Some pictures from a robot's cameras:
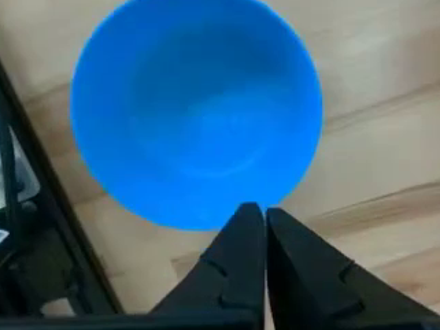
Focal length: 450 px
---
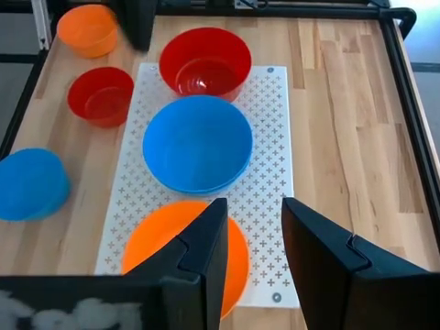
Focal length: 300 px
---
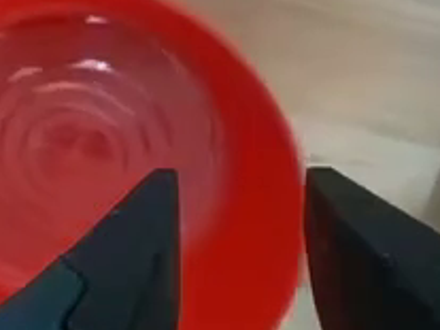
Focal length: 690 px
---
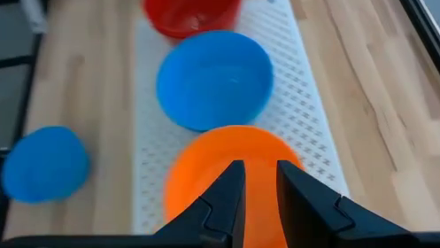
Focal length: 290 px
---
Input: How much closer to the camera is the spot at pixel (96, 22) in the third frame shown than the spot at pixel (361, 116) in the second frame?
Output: 36.8cm
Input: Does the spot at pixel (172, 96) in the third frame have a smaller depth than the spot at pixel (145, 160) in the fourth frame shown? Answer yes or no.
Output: Yes
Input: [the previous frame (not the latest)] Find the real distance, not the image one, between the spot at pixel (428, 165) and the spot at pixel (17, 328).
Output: 16.6cm
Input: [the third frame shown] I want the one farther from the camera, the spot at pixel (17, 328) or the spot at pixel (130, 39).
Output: The spot at pixel (130, 39)
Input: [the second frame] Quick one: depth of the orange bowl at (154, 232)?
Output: 30.5cm
